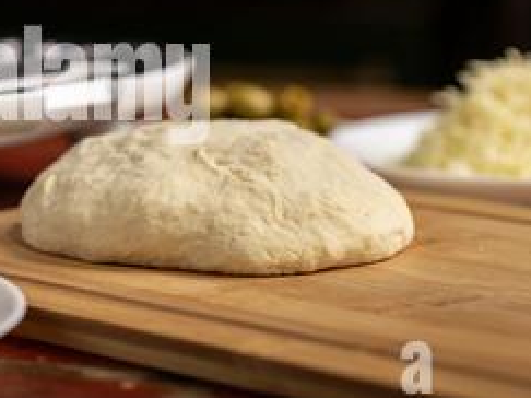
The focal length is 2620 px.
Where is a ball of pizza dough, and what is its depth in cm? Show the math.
Pixel: (215, 200)
Opposite edges: (22, 200), (407, 208)
Size in pixels = √((407 − 22)² + (208 − 200)²) = 385 px
Physical size ≈ 15.0 cm
Depth = focal length × physical size / size in pixels = 2620 × 15.0 / 385 = 102.1 cm
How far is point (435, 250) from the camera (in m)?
1.044
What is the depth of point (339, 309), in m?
0.946
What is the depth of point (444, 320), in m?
0.936
